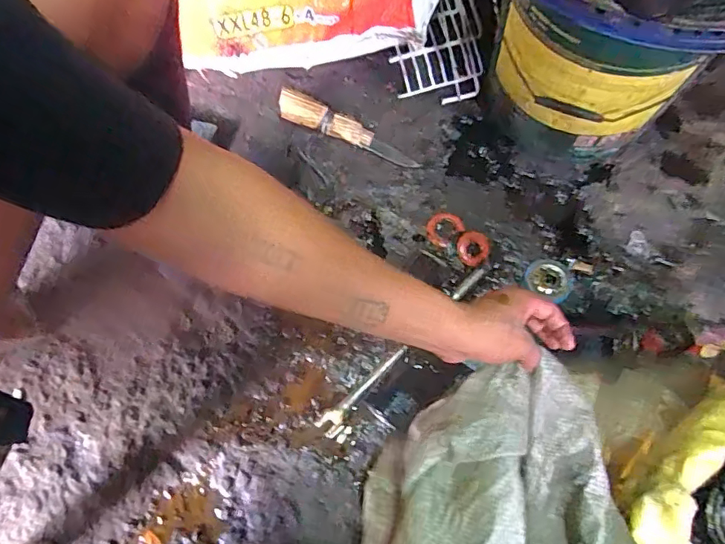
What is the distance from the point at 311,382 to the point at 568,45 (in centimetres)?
52.3

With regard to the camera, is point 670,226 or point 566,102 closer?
point 566,102

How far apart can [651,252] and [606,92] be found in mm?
262

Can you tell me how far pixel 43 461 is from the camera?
665mm

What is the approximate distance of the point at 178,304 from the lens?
2.403ft

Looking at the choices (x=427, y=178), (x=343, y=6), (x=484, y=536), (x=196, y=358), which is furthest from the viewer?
(x=427, y=178)

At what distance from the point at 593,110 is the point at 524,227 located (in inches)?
7.29

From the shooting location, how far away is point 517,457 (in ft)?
1.47

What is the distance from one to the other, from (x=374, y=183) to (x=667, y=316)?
0.46 m

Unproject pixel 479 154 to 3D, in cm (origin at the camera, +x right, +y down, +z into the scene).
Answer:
(18.3, -18.2, 80.1)

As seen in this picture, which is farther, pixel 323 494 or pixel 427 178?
pixel 427 178

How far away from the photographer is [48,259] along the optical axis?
741 mm

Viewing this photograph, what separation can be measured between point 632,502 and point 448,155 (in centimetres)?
53.2

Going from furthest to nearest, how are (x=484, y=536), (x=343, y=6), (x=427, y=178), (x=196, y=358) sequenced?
(x=427, y=178)
(x=196, y=358)
(x=343, y=6)
(x=484, y=536)

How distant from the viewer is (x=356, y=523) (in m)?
0.64

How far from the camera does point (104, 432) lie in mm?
680

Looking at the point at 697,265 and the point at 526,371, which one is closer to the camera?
the point at 526,371

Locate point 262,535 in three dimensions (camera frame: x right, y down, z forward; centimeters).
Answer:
(-13.1, 34.3, 63.9)

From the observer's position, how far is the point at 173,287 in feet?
2.42

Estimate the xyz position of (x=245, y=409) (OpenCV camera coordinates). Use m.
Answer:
(-0.163, 0.191, 0.689)

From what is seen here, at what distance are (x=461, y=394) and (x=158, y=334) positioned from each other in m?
0.46

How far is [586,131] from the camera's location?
2.239ft

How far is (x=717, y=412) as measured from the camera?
1.573 ft
